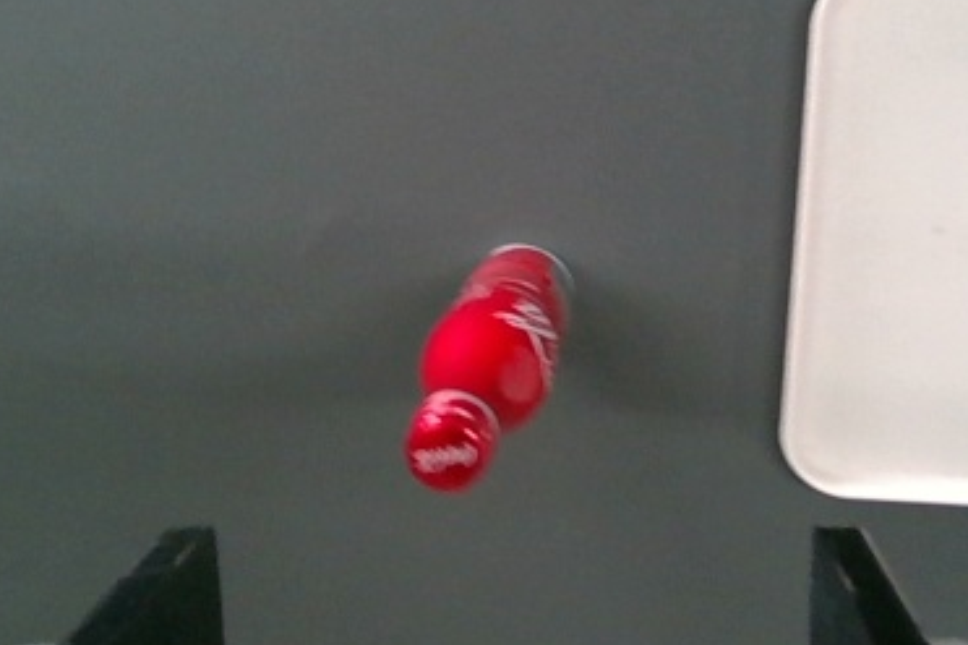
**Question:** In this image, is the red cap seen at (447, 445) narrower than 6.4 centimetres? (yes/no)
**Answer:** yes

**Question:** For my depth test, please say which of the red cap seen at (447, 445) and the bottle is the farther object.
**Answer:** the bottle

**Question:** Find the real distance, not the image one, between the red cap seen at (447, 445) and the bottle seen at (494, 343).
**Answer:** about 5.4 centimetres

